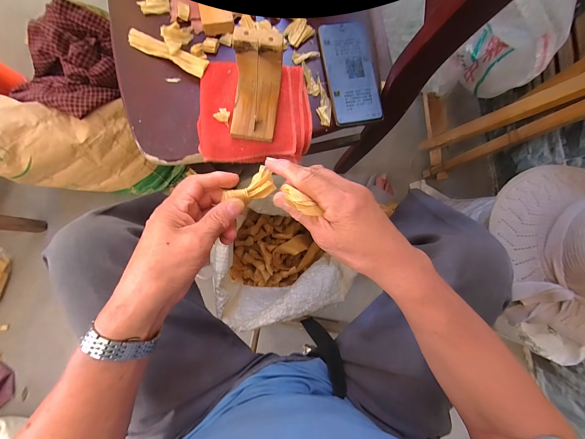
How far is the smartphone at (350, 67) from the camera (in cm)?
38.1
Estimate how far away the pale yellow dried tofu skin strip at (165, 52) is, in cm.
36.1
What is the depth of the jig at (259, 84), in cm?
32.5
